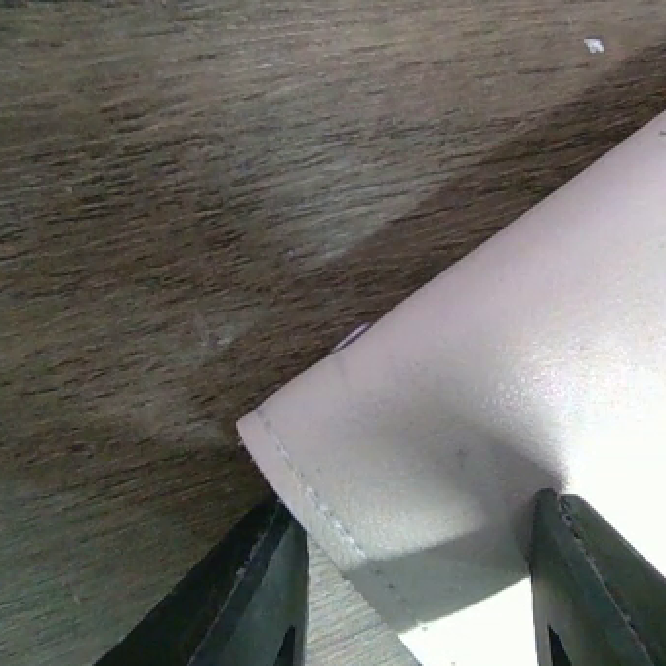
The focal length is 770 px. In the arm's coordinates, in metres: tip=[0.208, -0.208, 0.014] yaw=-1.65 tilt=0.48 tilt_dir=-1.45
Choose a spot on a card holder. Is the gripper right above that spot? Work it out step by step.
Card holder: at (663, 356)
Going straight down, the gripper lands at: (420, 543)
Offset right in the image ≈ 0.028 m
Offset up in the image ≈ 0.023 m
Image right, in the arm's axes = (cos(yaw), sin(yaw)) = (cos(-1.65), sin(-1.65)) = (-0.079, -0.997)
Image up, in the arm's axes = (-sin(yaw), cos(yaw)) = (0.997, -0.079)
Move = offset right × image right + offset up × image up = 0.028 × (-0.079, -0.997) + 0.023 × (0.997, -0.079) = (0.021, -0.030) m
New position = tip + move = (0.208, -0.208) + (0.021, -0.030) = (0.229, -0.238) m
Length of the move = √(0.021² + (-0.030)²) = 0.037 m
Lined up (within 0.02 m)? 0.037 ≥ 0.02, so no
